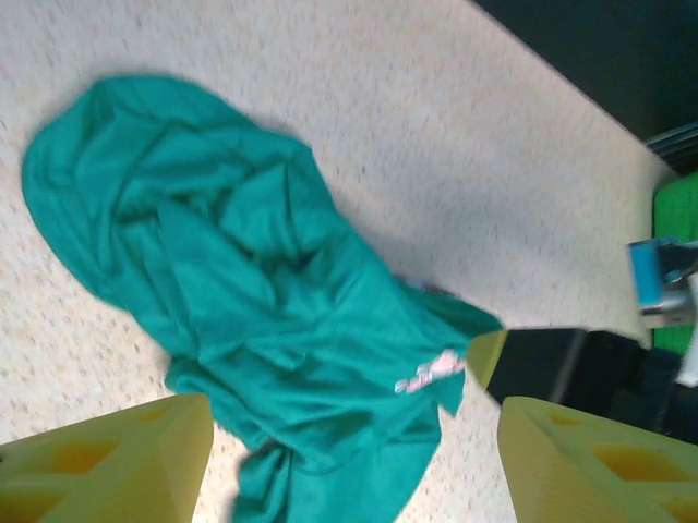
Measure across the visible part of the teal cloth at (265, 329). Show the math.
True size ≈ 38.2 cm
Endpoints: (44, 128), (422, 472)
Apparent size = √((422 − 44)² + (472 − 128)²) = 511 px
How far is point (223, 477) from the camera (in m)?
0.300
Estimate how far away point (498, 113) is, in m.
0.489
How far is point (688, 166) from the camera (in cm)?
64.6
